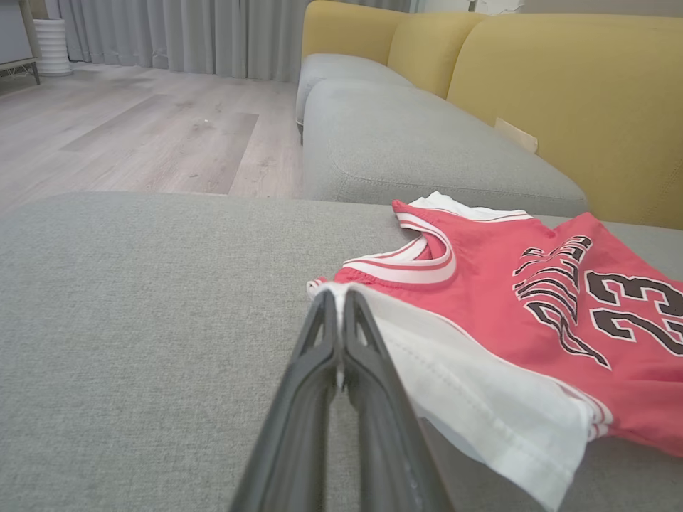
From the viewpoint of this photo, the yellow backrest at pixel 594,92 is 0.781 metres away.
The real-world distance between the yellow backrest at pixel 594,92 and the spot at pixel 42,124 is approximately 2.200 metres.
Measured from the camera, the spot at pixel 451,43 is 1.539 metres away.
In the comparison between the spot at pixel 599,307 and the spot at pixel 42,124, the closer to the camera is the spot at pixel 599,307.
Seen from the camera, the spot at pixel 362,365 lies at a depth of 0.077 metres.
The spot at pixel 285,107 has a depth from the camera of 2.525 metres.
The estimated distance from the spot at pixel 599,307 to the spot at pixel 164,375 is 0.315 metres.
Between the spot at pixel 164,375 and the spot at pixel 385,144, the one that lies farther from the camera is the spot at pixel 385,144.
